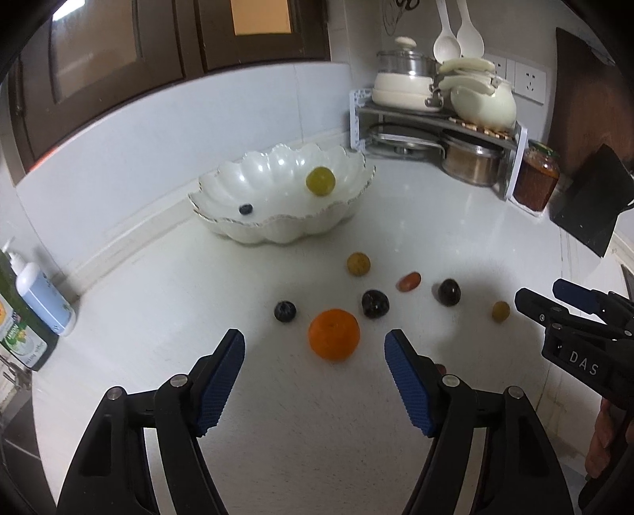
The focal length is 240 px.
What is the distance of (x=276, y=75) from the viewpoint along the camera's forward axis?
14.90 inches

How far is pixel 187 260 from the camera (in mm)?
327

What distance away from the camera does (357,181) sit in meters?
0.361

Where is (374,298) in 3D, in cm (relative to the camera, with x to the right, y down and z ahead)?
(5.7, 2.8, 22.6)

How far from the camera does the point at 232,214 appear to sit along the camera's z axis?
1.234 ft

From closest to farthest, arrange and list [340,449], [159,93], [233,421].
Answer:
[340,449], [233,421], [159,93]

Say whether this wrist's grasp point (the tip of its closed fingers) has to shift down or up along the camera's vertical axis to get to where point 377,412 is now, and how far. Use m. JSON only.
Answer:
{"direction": "down", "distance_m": 0.082}

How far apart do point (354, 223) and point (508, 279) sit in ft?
0.780

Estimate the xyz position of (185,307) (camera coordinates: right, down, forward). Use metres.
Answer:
(-0.156, 0.046, 0.264)

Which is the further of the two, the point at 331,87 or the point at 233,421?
the point at 331,87

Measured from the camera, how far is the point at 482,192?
412 mm

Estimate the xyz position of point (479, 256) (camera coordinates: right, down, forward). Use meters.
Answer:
(0.230, -0.018, 0.283)

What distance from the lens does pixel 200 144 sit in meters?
0.366

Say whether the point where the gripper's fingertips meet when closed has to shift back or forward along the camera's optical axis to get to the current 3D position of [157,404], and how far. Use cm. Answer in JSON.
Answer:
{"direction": "back", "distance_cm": 7.4}

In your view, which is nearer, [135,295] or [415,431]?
[415,431]

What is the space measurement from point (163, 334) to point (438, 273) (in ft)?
1.099

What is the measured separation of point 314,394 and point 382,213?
285 millimetres

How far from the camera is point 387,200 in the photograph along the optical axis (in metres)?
0.395

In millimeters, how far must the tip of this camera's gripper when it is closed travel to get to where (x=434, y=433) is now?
85

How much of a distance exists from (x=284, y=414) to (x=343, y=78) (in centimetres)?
69.2

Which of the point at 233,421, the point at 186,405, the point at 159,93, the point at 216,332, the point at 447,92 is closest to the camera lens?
the point at 186,405

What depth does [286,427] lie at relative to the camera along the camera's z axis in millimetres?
166

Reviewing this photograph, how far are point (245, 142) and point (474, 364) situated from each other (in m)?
0.514

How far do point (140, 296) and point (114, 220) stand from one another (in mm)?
164

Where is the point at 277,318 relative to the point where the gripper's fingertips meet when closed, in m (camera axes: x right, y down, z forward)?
(-0.037, 0.015, 0.108)

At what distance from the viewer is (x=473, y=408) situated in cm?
5.5

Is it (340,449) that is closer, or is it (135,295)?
(340,449)
